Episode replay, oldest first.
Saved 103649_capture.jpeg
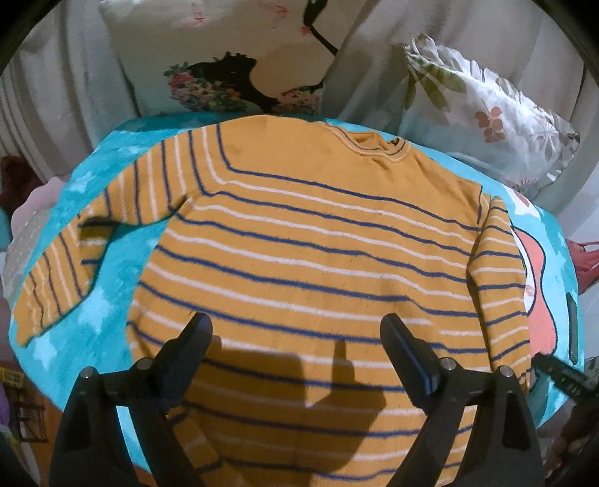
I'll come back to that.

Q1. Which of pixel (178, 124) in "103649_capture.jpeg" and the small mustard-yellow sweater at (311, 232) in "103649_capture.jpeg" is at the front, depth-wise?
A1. the small mustard-yellow sweater at (311, 232) in "103649_capture.jpeg"

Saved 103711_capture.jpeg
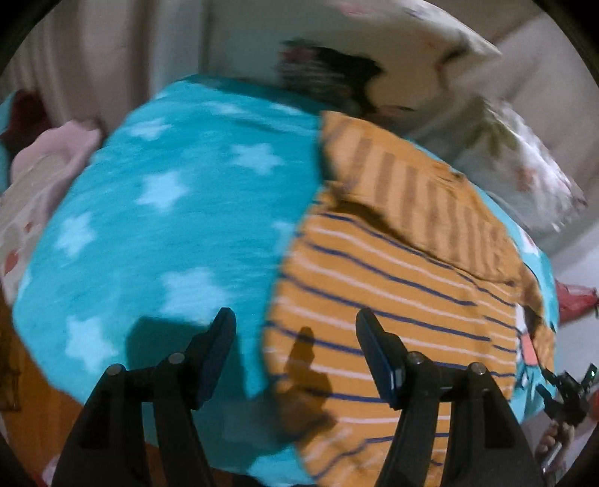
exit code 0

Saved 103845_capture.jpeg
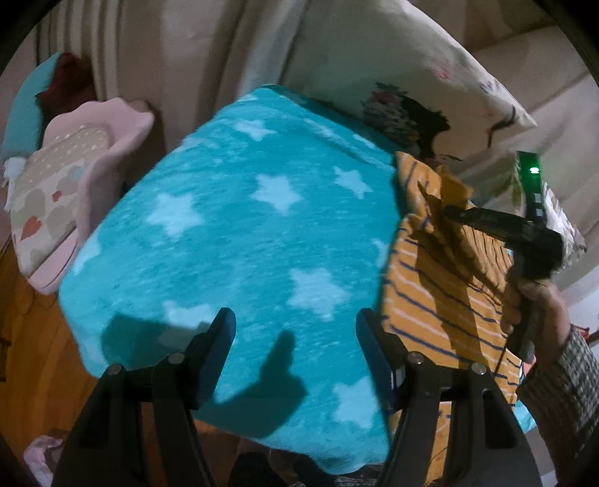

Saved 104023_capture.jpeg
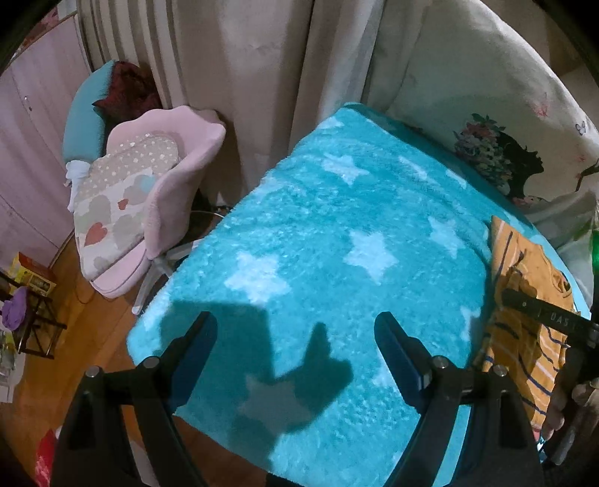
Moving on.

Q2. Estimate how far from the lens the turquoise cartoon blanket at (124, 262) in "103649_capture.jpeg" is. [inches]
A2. 8 inches

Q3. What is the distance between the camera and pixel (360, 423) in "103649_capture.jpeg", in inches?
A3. 5 inches

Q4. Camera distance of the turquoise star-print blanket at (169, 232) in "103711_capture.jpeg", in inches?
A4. 7 inches

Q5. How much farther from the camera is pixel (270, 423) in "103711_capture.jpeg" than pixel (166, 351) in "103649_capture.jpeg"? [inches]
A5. 3 inches

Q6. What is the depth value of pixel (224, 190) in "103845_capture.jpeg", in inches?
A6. 9 inches

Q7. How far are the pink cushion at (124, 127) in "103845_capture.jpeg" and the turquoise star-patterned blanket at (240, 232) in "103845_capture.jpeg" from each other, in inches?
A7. 23 inches

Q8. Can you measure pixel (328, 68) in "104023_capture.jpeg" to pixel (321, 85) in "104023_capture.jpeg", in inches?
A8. 2 inches

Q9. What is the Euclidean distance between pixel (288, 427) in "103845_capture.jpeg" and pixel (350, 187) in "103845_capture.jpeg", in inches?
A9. 11 inches

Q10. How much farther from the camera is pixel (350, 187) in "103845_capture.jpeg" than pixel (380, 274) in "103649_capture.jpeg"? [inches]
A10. 3 inches

